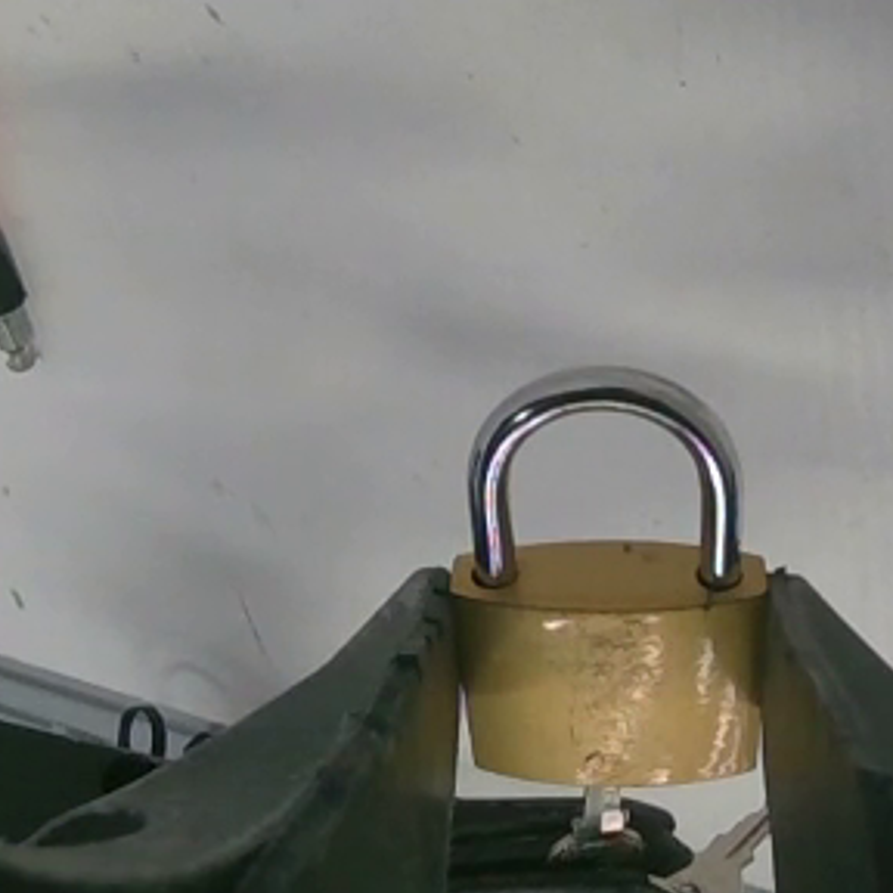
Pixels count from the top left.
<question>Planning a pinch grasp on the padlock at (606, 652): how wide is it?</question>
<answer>3.7 centimetres</answer>
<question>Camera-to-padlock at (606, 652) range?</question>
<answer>13.7 centimetres</answer>
